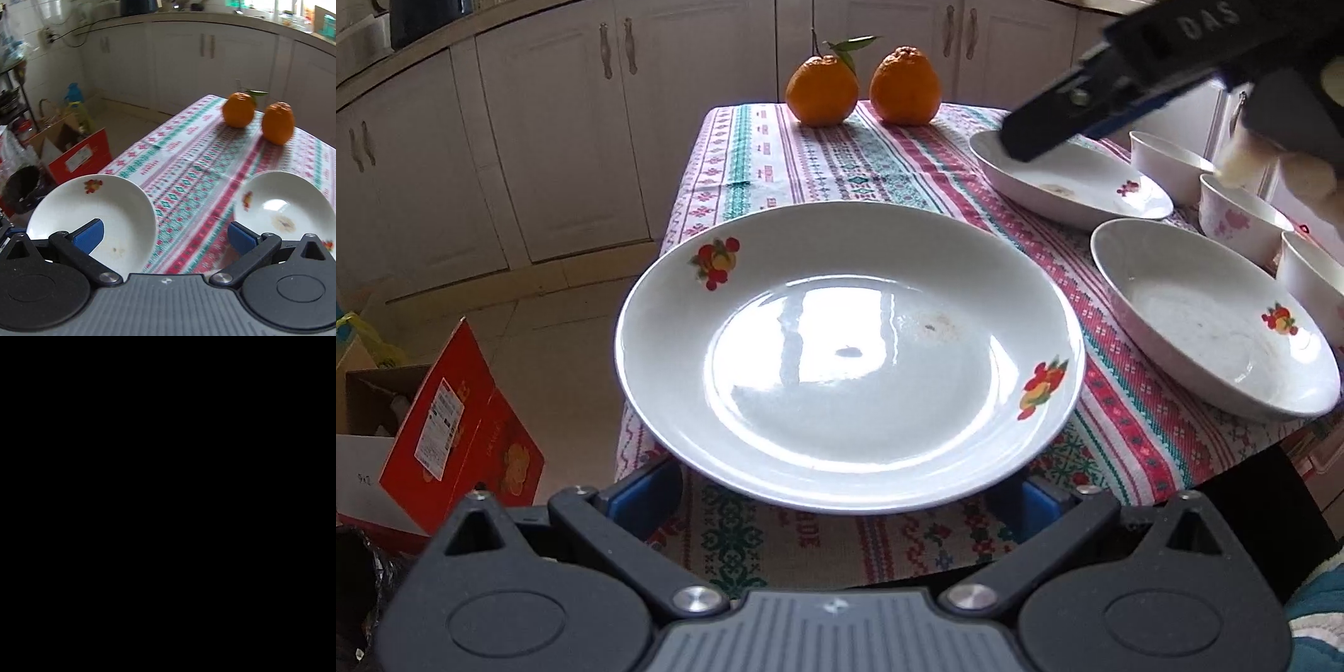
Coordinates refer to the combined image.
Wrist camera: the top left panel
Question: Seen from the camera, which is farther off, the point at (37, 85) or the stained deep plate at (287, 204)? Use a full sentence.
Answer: Of the point at (37, 85) and the stained deep plate at (287, 204), the one farther from the camera is the point at (37, 85).

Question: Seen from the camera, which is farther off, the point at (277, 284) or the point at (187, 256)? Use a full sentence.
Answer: Of the point at (277, 284) and the point at (187, 256), the one farther from the camera is the point at (187, 256).

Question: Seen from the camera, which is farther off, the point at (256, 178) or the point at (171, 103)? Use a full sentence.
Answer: Of the point at (256, 178) and the point at (171, 103), the one farther from the camera is the point at (171, 103).

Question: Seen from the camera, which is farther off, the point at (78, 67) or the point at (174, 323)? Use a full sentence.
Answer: Of the point at (78, 67) and the point at (174, 323), the one farther from the camera is the point at (78, 67).

